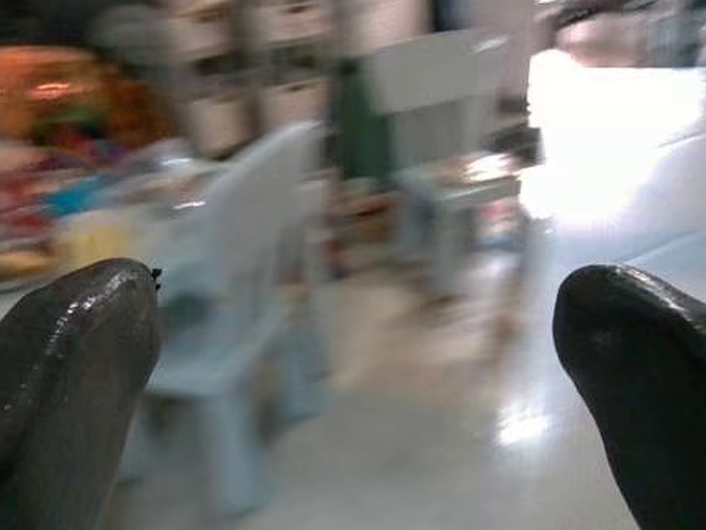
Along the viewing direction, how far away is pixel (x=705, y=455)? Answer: I'd say 0.071 m.
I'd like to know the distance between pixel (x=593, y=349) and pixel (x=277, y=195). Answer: About 0.942 m apart.
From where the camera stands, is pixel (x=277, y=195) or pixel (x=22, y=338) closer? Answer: Pixel (x=22, y=338) is closer to the camera.
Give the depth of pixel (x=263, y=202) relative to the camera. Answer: It's roughly 0.973 m from the lens.
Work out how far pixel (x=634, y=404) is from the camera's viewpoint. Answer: The depth is 0.085 m.
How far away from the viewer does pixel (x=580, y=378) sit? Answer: About 0.099 m.
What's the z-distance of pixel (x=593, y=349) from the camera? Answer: 0.094 m or so.
